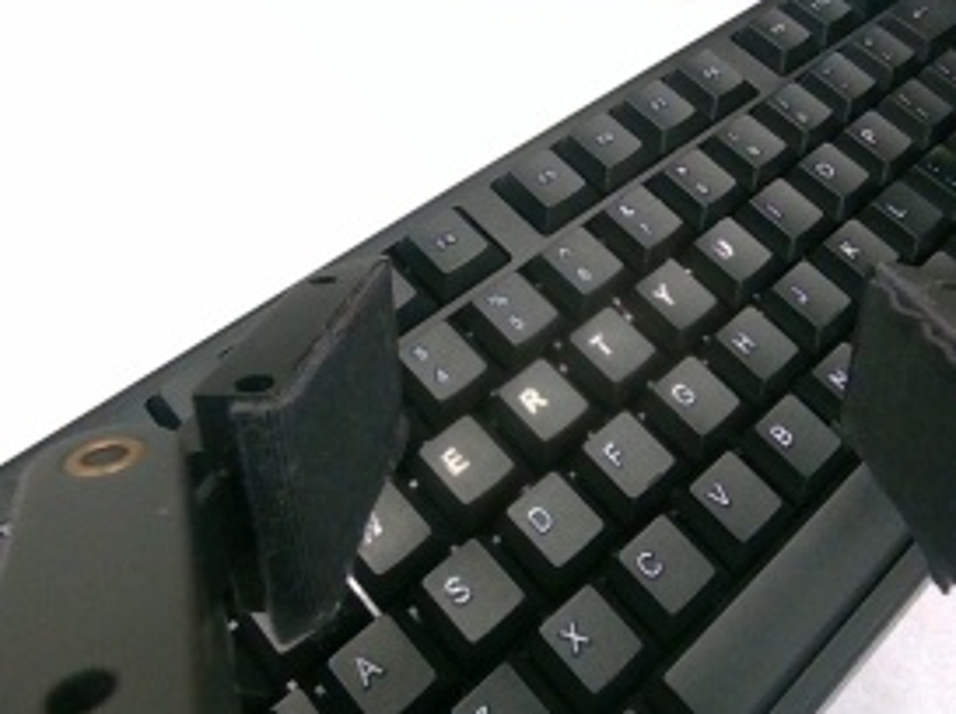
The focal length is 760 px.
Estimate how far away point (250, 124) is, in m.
0.20
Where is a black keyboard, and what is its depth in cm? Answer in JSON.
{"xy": [632, 582], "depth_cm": 13.3}
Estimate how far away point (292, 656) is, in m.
0.12
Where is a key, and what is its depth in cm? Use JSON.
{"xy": [719, 687], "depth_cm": 12.7}
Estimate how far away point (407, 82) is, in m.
0.21
